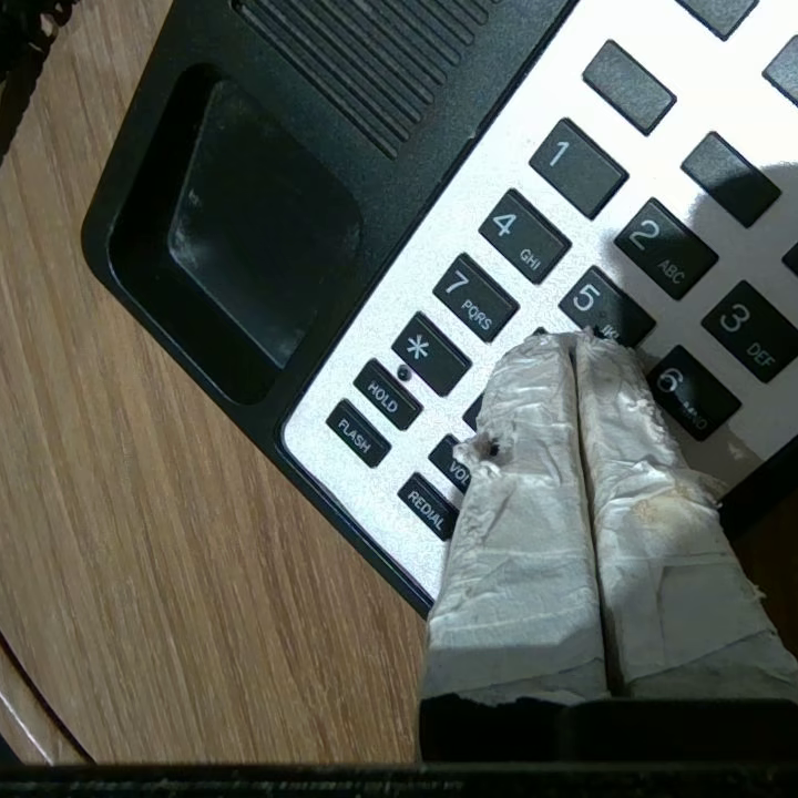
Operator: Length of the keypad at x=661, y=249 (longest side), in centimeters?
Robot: 1.5 cm.
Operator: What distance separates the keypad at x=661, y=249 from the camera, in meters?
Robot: 0.122 m.
